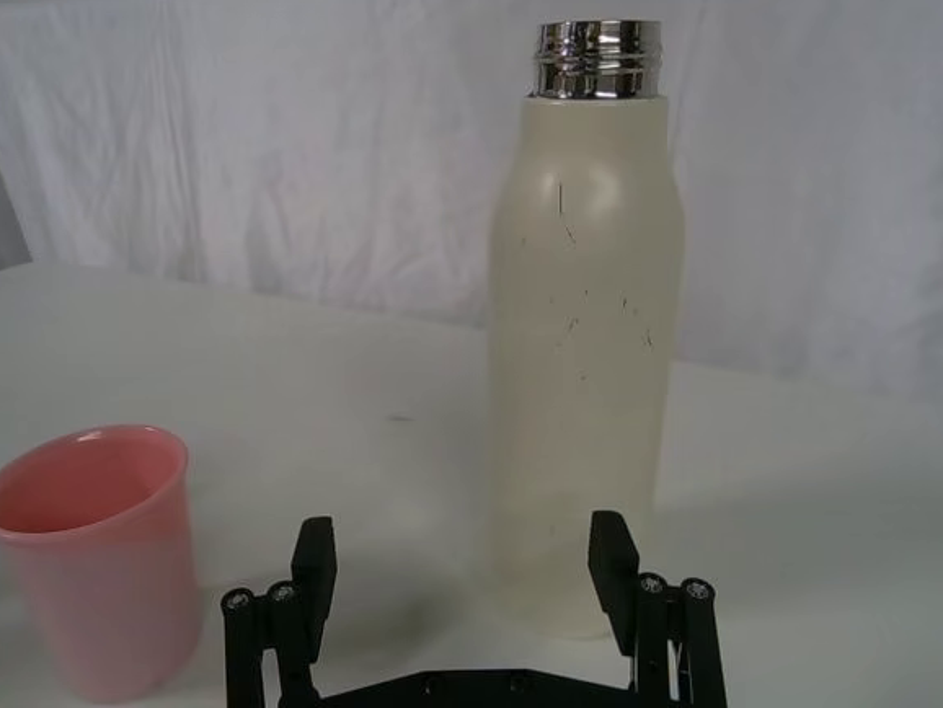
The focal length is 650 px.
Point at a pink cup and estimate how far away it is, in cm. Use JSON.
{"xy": [132, 589], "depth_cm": 21.6}
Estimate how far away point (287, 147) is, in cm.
66.5
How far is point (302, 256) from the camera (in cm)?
70.6
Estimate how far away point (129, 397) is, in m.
0.47
